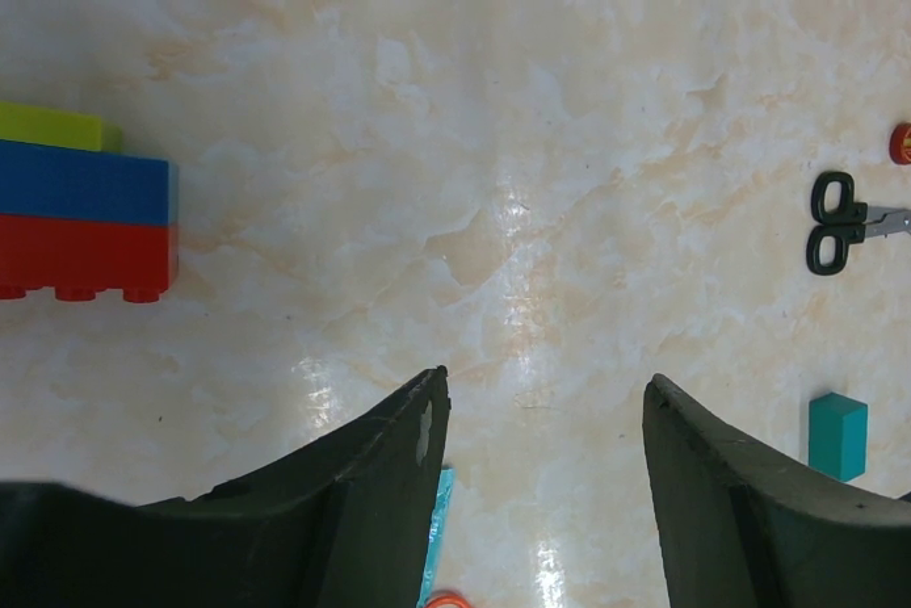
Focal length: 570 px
> Should the hand be moved left or right to match up with the teal block located at (839, 414)?
right
> Would moving the gripper 70 mm in its pointing direction leave it still before the teal block located at (839, 414)?
yes
